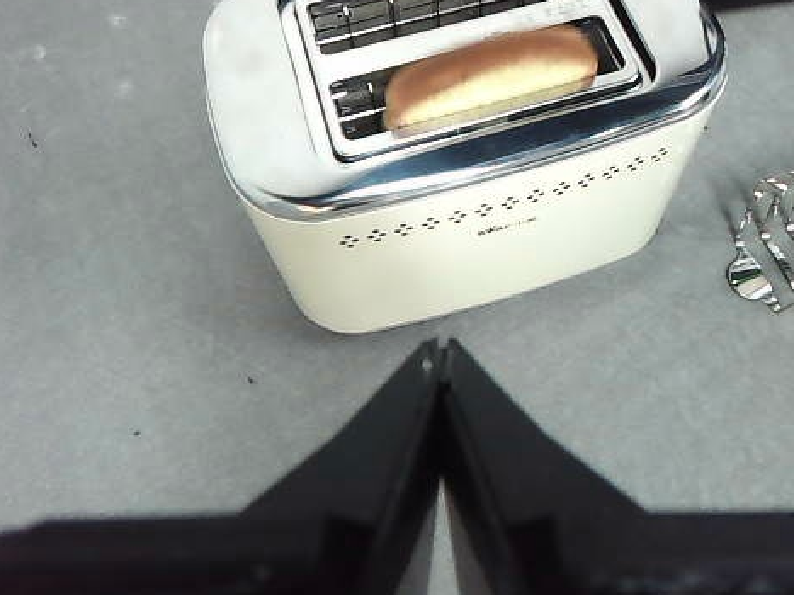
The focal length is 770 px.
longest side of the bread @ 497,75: 10.5 centimeters
